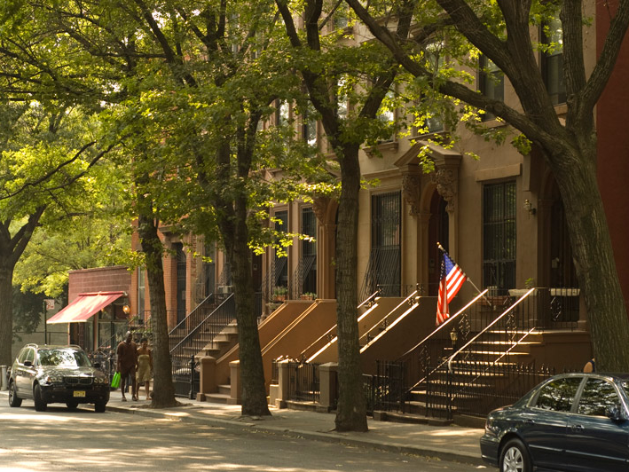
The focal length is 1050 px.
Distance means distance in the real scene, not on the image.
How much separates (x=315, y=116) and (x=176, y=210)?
3936 mm

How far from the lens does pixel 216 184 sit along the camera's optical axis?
2114 centimetres

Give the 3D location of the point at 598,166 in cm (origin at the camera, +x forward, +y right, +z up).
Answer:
(2197, 592, 145)

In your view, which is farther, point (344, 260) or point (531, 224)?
point (531, 224)

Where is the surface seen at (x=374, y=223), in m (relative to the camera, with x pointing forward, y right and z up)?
(29.07, 1.67, 0.36)

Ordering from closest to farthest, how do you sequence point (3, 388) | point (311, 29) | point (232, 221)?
point (311, 29) < point (232, 221) < point (3, 388)

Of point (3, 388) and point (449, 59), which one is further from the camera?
point (3, 388)

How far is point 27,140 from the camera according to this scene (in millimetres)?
35960

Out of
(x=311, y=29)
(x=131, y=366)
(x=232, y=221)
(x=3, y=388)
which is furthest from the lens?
(x=3, y=388)

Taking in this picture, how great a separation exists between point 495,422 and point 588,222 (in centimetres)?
300

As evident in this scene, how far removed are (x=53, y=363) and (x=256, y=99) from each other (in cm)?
1220

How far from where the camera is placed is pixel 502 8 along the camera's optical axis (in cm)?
1472

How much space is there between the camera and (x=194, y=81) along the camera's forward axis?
21787mm

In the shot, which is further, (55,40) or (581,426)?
(55,40)

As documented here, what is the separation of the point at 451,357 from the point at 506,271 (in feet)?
13.7

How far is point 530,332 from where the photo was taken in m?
21.4

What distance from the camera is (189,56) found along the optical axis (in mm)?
26452

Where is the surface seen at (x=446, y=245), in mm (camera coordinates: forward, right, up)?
(26975, 3392, -239)

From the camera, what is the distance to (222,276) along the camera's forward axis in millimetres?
35531

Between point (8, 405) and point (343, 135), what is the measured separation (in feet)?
50.8

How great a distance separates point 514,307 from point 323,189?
5013mm

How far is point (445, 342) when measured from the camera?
24362mm

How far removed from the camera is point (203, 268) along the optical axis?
124ft
